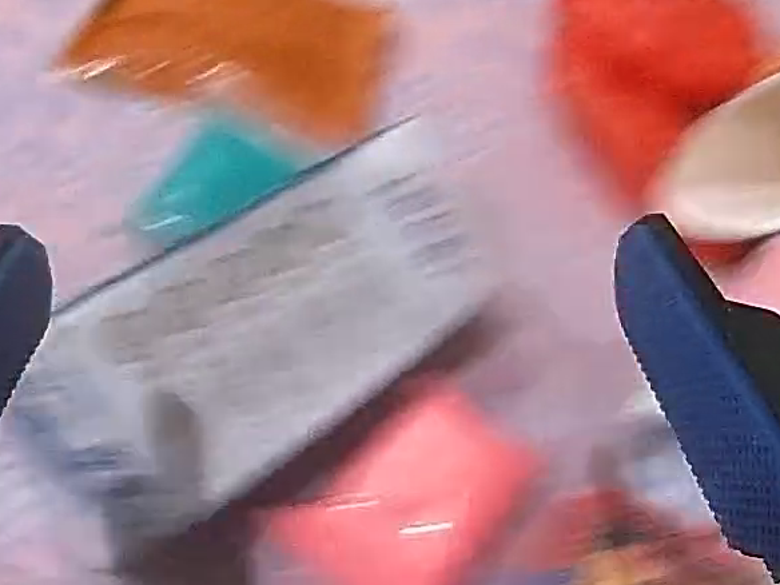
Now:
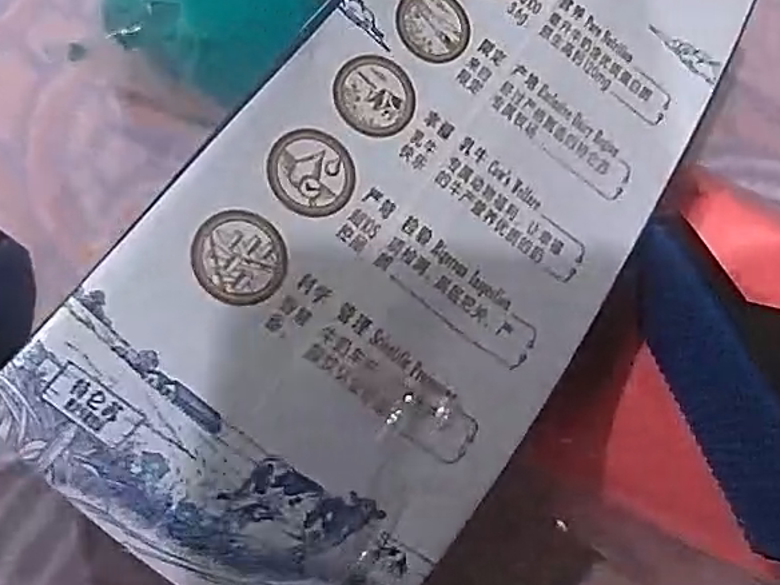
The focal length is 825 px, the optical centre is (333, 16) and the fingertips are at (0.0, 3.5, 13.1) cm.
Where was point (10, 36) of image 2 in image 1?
[69, 205]
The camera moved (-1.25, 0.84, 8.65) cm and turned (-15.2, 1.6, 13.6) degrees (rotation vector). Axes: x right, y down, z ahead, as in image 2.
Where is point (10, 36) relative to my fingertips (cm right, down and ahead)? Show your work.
Match in image 1: (69, 205)
Lens distortion: noticeable, but triangulation still works here
Corrected for the turn = (69, 205) rotated by (15.2, -1.6, -13.6) degrees = (78, 43)
Shift in x = 78 − 10 = 68 px
Pixels from centre = 78 − 333 = -255 px
Depth = (focal length × move right − pixels from centre × move ahead) ÷ shift = (825 × (-1.25) − (-255) × 8.65) ÷ 68 = (-1031.25 − (-2205.75)) ÷ 68 = 1174.5 ÷ 68 = 17.3 cm
Right of the camera ≈ -7.2 cm
Down from the camera ≈ 0.5 cm
From the fingertips = (right, down, depth) − fingertips = (-7.2, 0.5, 17.3) − (0.0, 3.5, 13.1) = (-7.2, -3.0, 4.2) cm
Would the fingertips close on that exact spot? no
